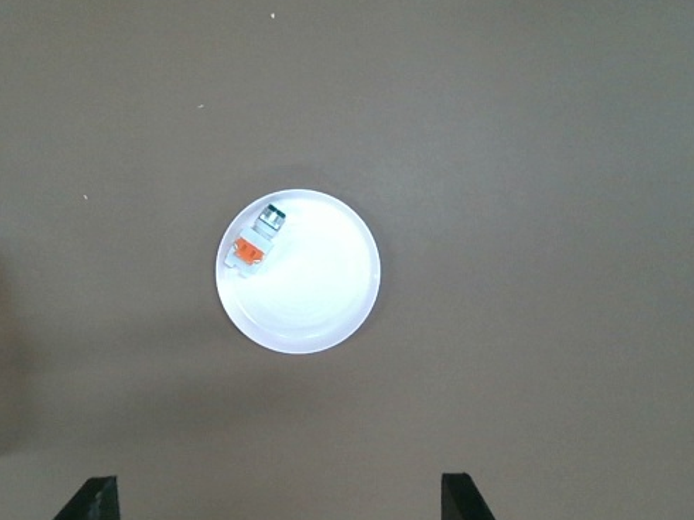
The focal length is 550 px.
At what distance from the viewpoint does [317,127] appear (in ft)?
2.042

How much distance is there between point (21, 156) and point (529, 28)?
59.0 centimetres

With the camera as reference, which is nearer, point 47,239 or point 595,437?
point 47,239

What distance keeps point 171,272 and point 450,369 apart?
34.2 cm

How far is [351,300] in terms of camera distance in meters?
0.627

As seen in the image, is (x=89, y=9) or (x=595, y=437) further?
(x=595, y=437)

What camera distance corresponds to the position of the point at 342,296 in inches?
24.66

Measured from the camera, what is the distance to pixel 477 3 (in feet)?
2.061

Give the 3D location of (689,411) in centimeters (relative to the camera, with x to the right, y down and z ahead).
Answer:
(40.5, 18.1, 65.9)

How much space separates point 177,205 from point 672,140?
0.568m

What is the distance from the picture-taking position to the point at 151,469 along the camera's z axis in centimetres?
62.4

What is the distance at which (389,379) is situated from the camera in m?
0.637

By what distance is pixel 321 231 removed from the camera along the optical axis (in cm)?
62.4

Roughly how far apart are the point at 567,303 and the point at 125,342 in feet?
1.692

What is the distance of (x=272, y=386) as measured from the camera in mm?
629

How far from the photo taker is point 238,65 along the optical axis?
0.615 metres

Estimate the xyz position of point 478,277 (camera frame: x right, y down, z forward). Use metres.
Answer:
(0.150, 0.021, 0.639)

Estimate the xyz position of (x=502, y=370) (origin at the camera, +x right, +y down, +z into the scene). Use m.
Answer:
(0.181, 0.130, 0.644)

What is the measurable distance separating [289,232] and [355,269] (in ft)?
0.283

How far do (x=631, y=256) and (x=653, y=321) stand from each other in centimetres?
8.2
